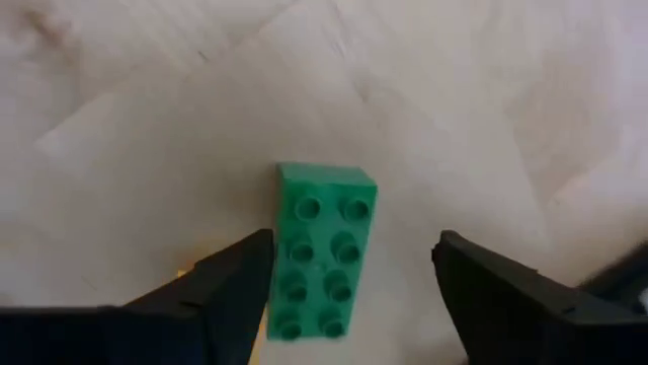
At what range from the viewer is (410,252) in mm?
141

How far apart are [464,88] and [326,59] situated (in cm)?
5.3

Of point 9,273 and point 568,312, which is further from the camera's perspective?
point 9,273

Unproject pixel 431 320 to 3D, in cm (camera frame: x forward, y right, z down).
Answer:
(15.8, 5.2, 6.6)

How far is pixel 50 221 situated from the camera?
105 millimetres

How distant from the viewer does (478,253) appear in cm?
8.5

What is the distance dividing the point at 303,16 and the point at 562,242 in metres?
0.158

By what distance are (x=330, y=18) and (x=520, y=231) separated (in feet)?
0.411

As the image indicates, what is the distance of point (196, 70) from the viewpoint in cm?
10.0

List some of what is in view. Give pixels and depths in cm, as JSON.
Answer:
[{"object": "green two-by-four block", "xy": [322, 265], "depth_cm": 10.7}]

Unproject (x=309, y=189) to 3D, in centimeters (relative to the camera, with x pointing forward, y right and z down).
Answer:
(9.8, -0.5, 0.1)

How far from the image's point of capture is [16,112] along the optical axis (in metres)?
0.093

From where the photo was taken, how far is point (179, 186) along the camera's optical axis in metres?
0.110

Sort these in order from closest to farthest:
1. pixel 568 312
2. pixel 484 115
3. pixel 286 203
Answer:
pixel 568 312
pixel 286 203
pixel 484 115

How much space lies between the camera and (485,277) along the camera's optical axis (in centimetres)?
7.7

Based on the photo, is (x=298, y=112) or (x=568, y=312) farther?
(x=298, y=112)

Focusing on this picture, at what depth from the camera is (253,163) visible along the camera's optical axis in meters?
0.113

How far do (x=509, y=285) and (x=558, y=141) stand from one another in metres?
0.100
